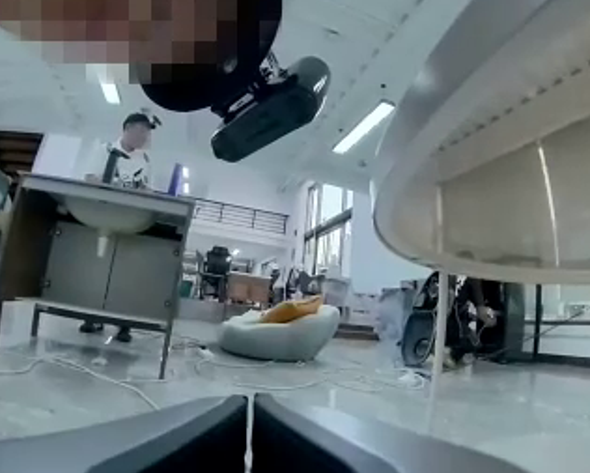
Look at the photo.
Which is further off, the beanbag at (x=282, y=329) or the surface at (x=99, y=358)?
beanbag at (x=282, y=329)
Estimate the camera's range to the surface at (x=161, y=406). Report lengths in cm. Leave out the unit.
67.9
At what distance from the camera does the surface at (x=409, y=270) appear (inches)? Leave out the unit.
179.2
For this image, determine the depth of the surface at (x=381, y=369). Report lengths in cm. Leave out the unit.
173.8
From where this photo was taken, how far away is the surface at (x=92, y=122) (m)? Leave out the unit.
3.697
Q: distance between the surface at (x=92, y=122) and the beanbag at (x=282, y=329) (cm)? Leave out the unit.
445.6
